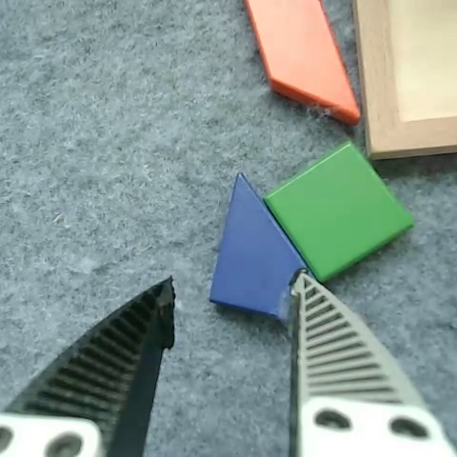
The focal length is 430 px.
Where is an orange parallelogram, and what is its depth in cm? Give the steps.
Location: (300, 54)
Edges: (266, 73), (337, 50)
Size in the image = sqrt((337 - 266)^2 + (73 - 50)^2) = 75 px
Physical size ≈ 2.5 cm
Distance = focal length * physical size / size in the image = 430 * 2.5 / 75 = 14.3 cm
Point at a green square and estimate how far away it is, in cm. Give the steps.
Location: (336, 209)
Edges: (292, 241), (382, 182)
Size in the image = sqrt((382 - 292)^2 + (241 - 182)^2) = 108 px
Physical size ≈ 3.4 cm
Distance = focal length * physical size / size in the image = 430 * 3.4 / 108 = 13.5 cm
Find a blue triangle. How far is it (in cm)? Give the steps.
Location: (258, 261)
Edges: (223, 237), (299, 255)
Size in the image = sqrt((299 - 223)^2 + (255 - 237)^2) = 78 px
Physical size ≈ 2.6 cm
Distance = focal length * physical size / size in the image = 430 * 2.6 / 78 = 14.3 cm
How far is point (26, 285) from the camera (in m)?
0.175
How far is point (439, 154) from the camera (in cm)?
14.5
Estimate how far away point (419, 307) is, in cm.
13.9
